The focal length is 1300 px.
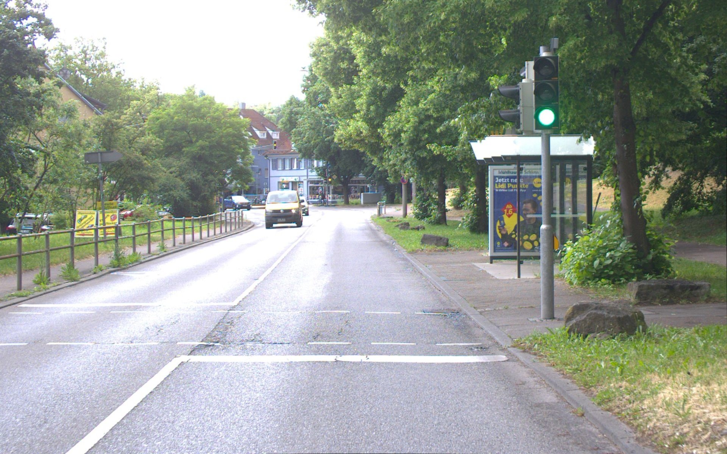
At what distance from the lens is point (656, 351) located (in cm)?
1192

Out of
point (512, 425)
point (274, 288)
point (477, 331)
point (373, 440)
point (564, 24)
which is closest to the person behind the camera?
point (373, 440)

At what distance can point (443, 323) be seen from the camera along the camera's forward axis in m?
17.0

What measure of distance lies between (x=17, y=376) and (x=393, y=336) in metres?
4.95

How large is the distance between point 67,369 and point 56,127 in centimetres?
2483

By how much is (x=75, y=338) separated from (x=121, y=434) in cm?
651

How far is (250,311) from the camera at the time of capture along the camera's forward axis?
18.5 metres

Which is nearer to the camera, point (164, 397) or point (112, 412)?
point (112, 412)

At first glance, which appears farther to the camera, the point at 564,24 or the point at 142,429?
the point at 564,24

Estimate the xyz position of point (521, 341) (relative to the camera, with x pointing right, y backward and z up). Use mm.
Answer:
(1787, -14494, -1316)

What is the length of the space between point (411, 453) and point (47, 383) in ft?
14.7

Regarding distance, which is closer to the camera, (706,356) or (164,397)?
(164,397)

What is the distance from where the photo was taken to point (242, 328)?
1613 centimetres

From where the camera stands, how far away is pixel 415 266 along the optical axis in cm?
3201

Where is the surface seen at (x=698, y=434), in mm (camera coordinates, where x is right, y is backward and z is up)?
(2005, -7714, -1251)

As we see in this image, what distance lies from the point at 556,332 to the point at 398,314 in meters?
3.64

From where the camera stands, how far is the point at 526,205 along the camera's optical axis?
2881cm

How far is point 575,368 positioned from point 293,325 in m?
5.93

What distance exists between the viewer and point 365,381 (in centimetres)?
1140

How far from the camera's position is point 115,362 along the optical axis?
505 inches

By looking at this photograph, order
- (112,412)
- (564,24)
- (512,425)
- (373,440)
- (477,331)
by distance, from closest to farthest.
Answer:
(373,440) < (512,425) < (112,412) < (477,331) < (564,24)

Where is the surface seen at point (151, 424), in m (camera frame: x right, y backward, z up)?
(-1.48, -9.16, -1.42)

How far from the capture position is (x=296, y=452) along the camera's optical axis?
812 centimetres
